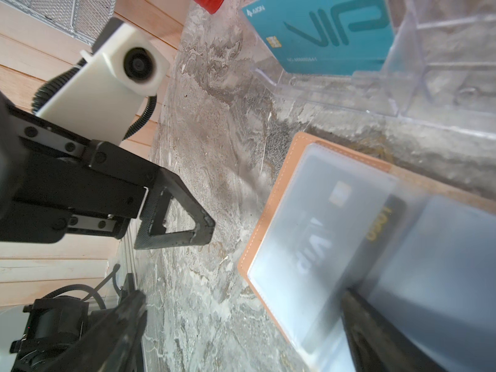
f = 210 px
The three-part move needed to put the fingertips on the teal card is 1 inch right, 4 inches up and 2 inches forward.
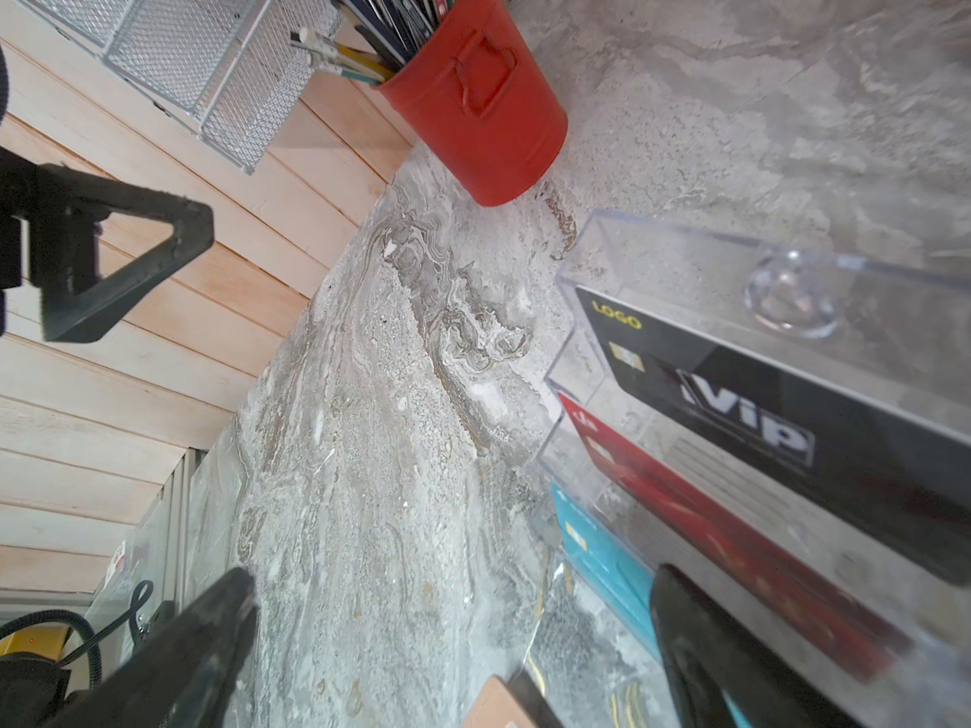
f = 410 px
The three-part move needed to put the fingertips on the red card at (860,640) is 5 inches right, 1 inch down and 0 inches forward.
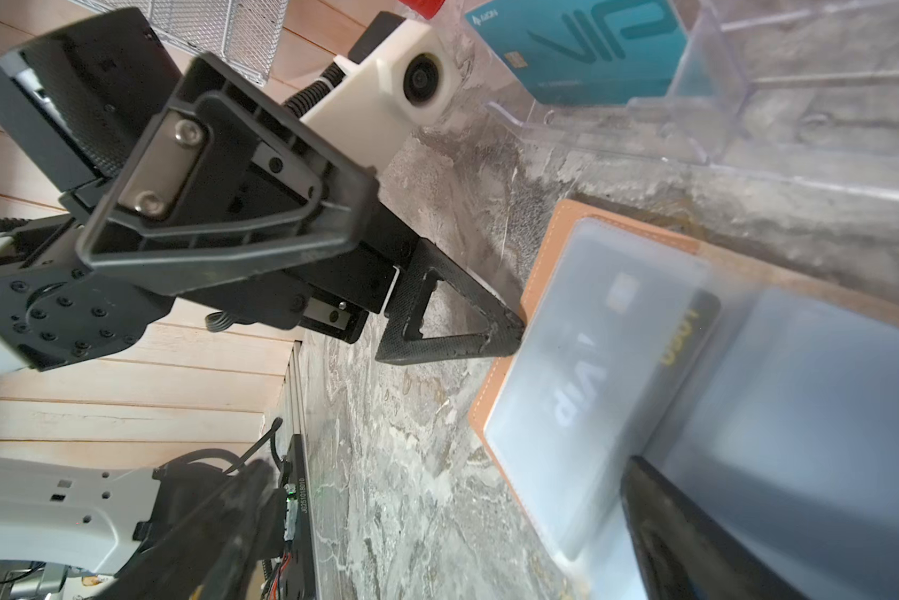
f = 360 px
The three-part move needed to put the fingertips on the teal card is 2 inches right, 4 inches up and 3 inches forward.
